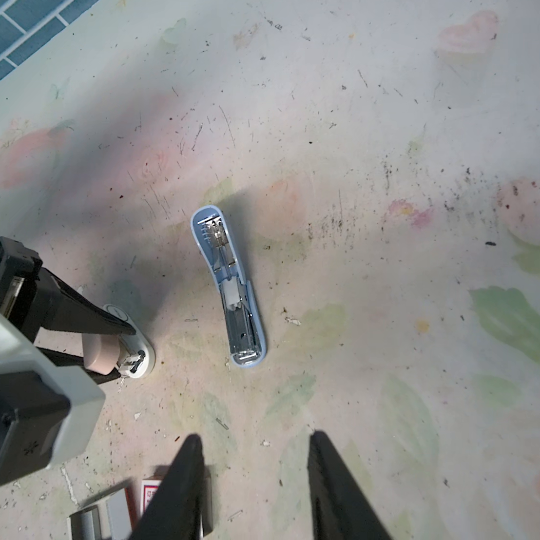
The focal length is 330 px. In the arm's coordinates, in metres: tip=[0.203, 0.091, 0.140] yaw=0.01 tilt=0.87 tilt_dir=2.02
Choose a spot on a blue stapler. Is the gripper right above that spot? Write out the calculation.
Blue stapler: at (233, 299)
Where the gripper would land: (342, 406)
Error right in the picture ≈ -0.069 m
Error up in the picture ≈ 0.067 m
Picture right, in the arm's axes = (cos(yaw), sin(yaw)) = (cos(0.01), sin(0.01)) = (1.000, 0.010)
Picture up, in the arm's axes = (-sin(yaw), cos(yaw)) = (-0.010, 1.000)
Move = error right × picture right + error up × picture up = -0.069 × (1.000, 0.010) + 0.067 × (-0.010, 1.000) = (-0.070, 0.066) m
New position = tip + move = (0.203, 0.091) + (-0.070, 0.066) = (0.133, 0.157) m
Length of the move = √((-0.070)² + 0.066²) = 0.096 m
Lined up (within 0.02 m)? 0.096 ≥ 0.02, so no
